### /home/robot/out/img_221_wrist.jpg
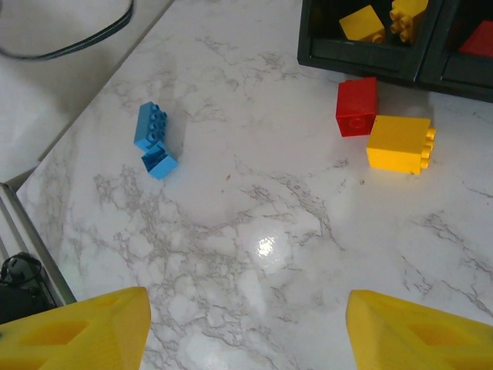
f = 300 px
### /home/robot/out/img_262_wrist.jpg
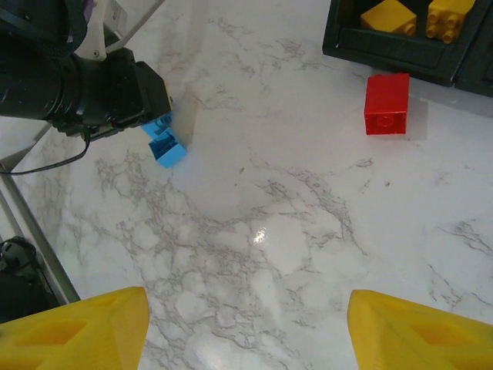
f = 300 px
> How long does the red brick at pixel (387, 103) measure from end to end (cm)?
Somewhere around 4.9 centimeters.
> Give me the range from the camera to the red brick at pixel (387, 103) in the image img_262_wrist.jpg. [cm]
That's 23.9 centimeters.
